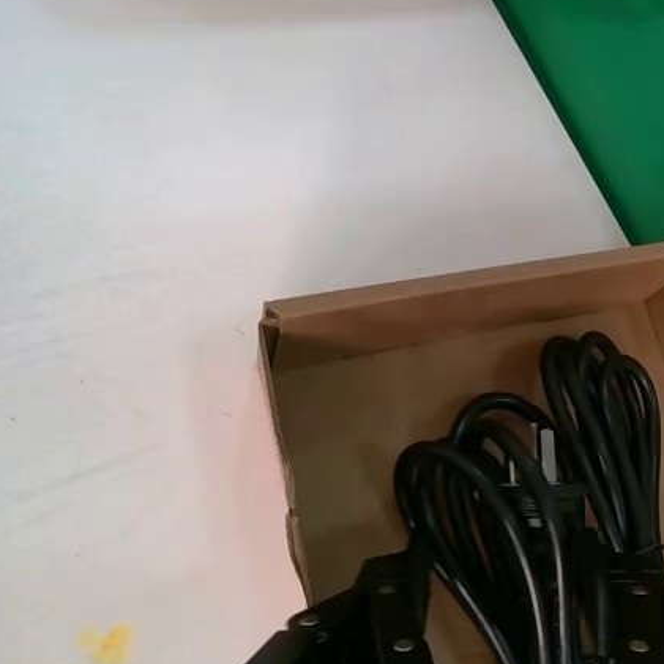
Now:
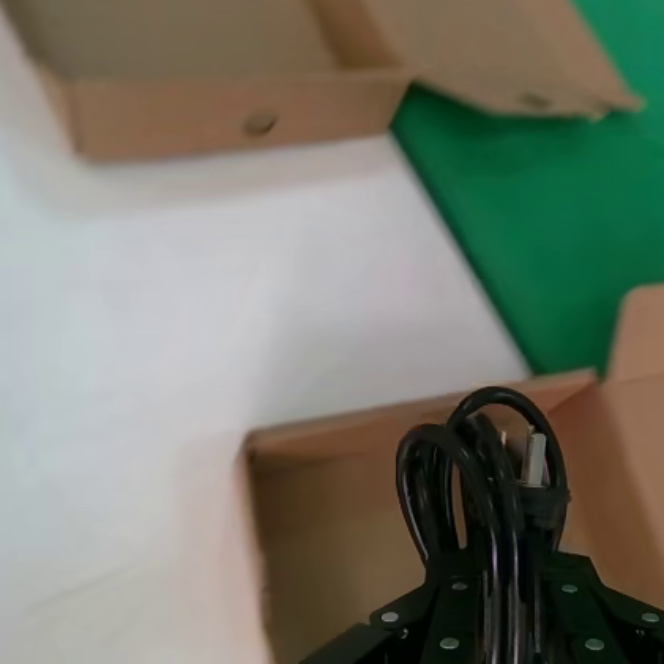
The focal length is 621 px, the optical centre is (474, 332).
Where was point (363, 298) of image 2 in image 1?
[436, 156]
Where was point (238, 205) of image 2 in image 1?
[287, 36]
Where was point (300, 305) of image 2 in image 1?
[359, 158]
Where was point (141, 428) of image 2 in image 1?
[161, 289]
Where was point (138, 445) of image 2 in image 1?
[157, 309]
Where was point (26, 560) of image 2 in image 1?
[18, 435]
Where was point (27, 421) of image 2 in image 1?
[24, 271]
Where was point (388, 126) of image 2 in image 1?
out of view
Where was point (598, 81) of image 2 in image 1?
out of view
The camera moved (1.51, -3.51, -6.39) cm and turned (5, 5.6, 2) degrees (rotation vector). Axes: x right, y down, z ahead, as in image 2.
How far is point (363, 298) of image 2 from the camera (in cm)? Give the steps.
Match in image 1: (436, 156)
Lens distortion: small
With the camera's turn undone = (436, 156) rotated by (-5, -5.6, -2) degrees = (371, 214)
Disparity in y = 214 - 298 = -84 px
Pixels from centre = 214 - 332 = -118 px
Depth = (focal length × move down - pixels from centre × move ahead) / disparity = (621 × (-3.51) - (-118) × (-6.39)) / (-84) = (-2179.71 - 754.02) / (-84) = -2933.73 / (-84) = 34.9 cm
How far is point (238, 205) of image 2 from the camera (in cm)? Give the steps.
Match in image 1: (287, 36)
Lens distortion: small
With the camera's turn undone = (287, 36) rotated by (-5, -5.6, -2) degrees = (217, 99)
Disparity in y = 99 - 205 = -106 px
Pixels from centre = 99 - 332 = -233 px
Depth = (focal length × move down - pixels from centre × move ahead) / disparity = (621 × (-3.51) - (-233) × (-6.39)) / (-106) = (-2179.71 - 1488.87) / (-106) = -3668.58 / (-106) = 34.6 cm
